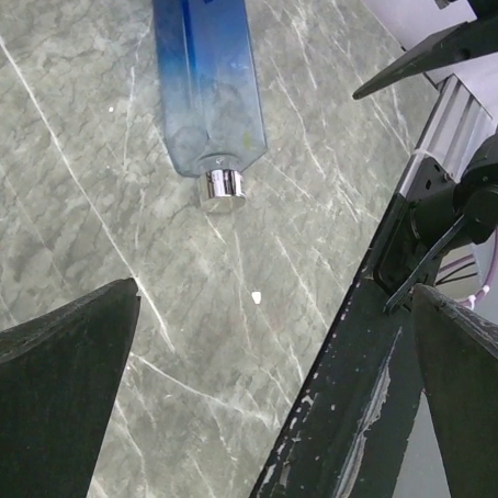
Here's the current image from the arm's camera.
Input: Does a forward translation of 30 cm carry the gripper's fingertips past the point level with the silver cap located at (x=221, y=180)? Format: JSON
Output: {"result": true}
Input: Looking at this shot, is the bottle located at (x=211, y=109) on the right side of the fingertips? Format: JSON
Output: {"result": false}
Input: Horizontally in the image, which side of the silver cap located at (x=221, y=180) is the gripper on? Format: JSON
Output: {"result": "right"}
